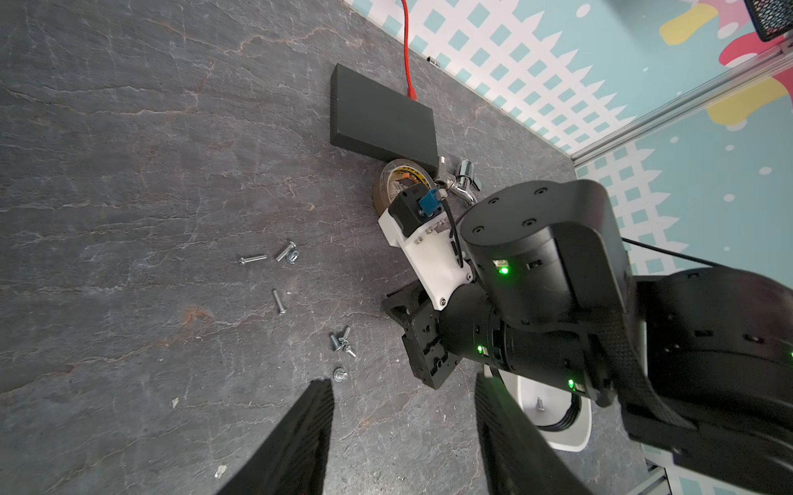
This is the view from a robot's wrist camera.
> Tell the distance of the fingers tips to the tape roll. (in cm) Answer in JSON.
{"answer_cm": 31.4}
